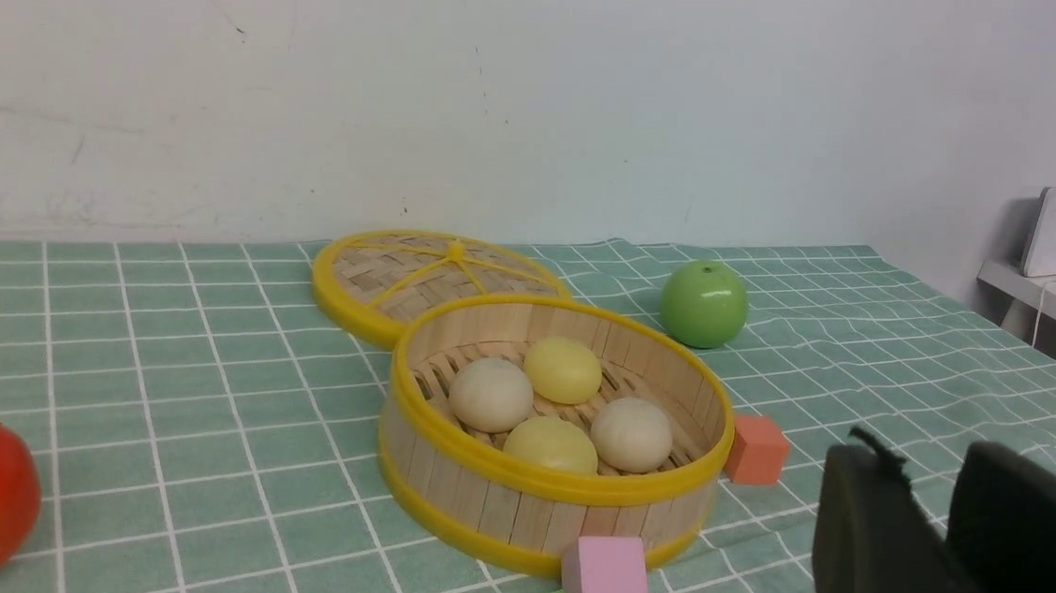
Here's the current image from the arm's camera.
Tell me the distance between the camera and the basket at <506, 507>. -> In this image, the depth of the basket at <506, 507> is roughly 45.1 cm.
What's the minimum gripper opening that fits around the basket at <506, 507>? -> The true width of the basket at <506, 507> is 19.6 cm.
